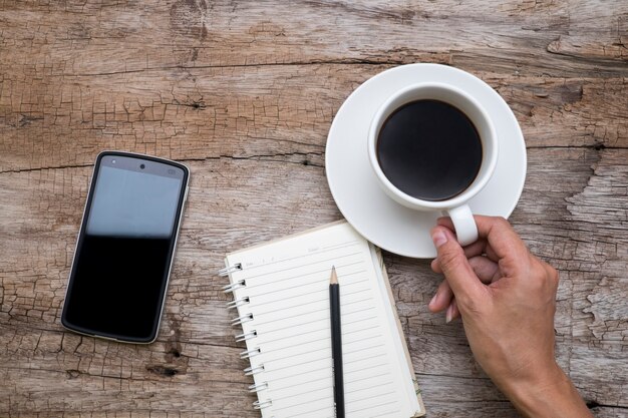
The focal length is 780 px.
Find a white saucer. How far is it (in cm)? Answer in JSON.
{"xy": [365, 184], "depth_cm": 57.0}
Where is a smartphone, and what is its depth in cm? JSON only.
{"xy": [125, 248], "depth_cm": 59.8}
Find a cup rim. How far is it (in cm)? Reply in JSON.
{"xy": [401, 193], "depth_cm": 52.2}
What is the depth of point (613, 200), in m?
0.60
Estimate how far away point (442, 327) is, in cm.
59.6
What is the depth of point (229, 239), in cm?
60.2
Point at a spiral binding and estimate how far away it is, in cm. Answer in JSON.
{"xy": [247, 334], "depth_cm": 59.1}
